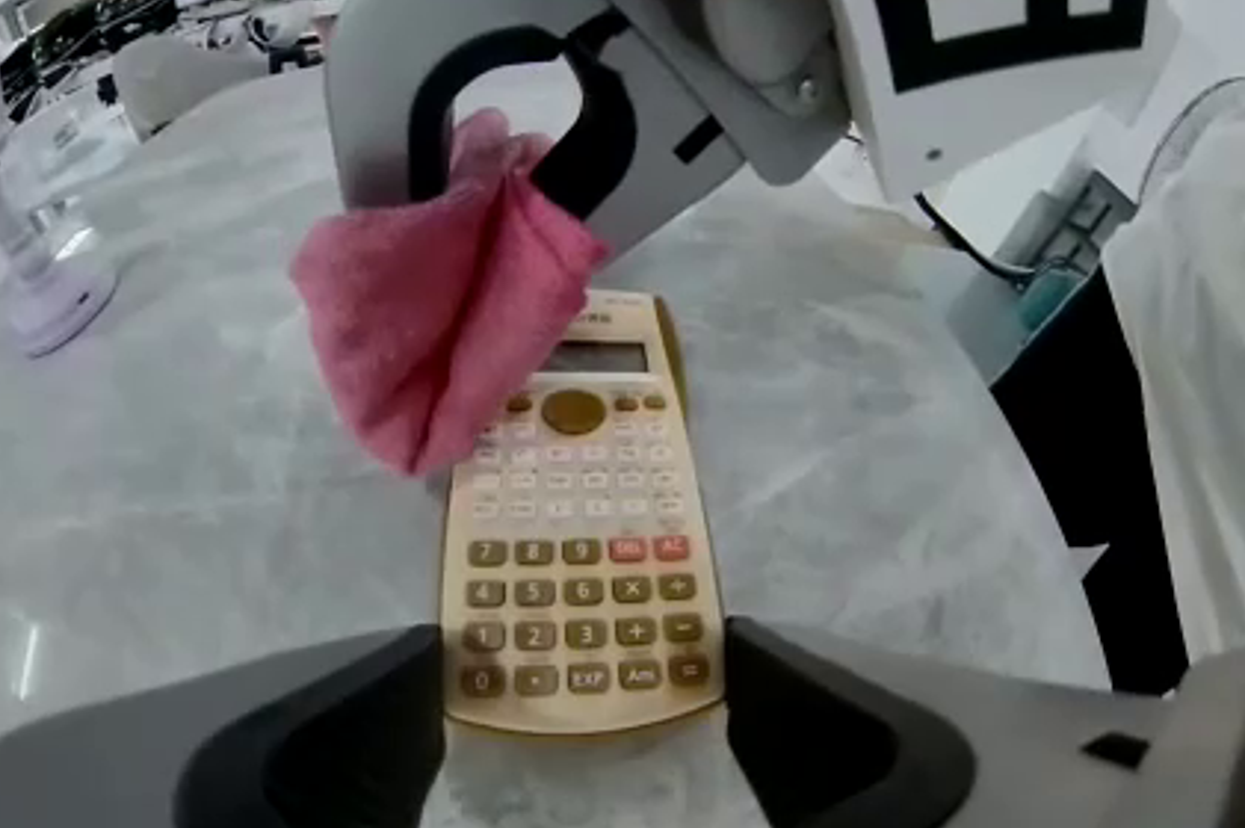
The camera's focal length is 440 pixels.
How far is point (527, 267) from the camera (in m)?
0.114
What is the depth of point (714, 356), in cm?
18.9
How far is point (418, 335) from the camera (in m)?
0.116
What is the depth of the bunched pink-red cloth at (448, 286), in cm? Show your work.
Physical span ≈ 6.0 cm
Edge pixels: (392, 207), (520, 388)
Apparent span = sqrt((520 - 392)^2 + (388 - 207)^2) = 222 px
Depth = focal length * physical span / apparent span = 440 * 6.0 / 222 = 11.9 cm
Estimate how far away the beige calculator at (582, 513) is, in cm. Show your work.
Physical span ≈ 7.6 cm
Edge pixels: (444, 527), (703, 502)
Apparent span = sqrt((703 - 444)^2 + (527 - 502)^2) = 260 px
Depth = focal length * physical span / apparent span = 440 * 7.6 / 260 = 12.9 cm
